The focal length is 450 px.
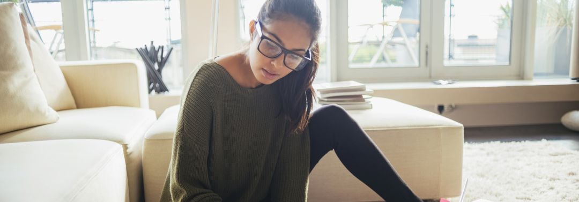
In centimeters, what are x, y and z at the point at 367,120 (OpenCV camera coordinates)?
(30, 8, 170)

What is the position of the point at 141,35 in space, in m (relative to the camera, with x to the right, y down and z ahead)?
(-1.13, -0.50, 3.39)

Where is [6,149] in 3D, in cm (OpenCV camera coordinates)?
(-76, 13, 120)

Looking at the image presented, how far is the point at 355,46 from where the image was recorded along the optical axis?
11.6 feet

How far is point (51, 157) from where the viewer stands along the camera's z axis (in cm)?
112

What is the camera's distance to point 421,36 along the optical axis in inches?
138

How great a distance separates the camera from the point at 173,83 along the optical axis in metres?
3.40

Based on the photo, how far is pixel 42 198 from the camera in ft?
2.84

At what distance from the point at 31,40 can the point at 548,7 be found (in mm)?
3569

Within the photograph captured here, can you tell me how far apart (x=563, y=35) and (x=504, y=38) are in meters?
0.46

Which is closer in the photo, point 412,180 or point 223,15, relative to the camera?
point 412,180

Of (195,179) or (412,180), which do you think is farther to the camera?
(412,180)

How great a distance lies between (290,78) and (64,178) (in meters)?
0.61

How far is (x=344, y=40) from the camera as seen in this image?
347 centimetres

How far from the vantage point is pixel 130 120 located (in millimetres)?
1779

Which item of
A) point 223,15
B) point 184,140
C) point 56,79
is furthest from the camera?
point 223,15

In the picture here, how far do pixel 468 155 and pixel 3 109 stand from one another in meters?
2.20

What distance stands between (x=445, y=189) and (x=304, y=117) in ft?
2.37

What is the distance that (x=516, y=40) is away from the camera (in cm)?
356

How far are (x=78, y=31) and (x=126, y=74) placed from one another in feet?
4.57

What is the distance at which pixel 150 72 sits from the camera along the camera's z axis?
2.96 metres

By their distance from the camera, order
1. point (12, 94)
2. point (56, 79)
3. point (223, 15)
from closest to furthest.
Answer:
point (12, 94), point (56, 79), point (223, 15)

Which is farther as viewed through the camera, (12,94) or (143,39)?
(143,39)
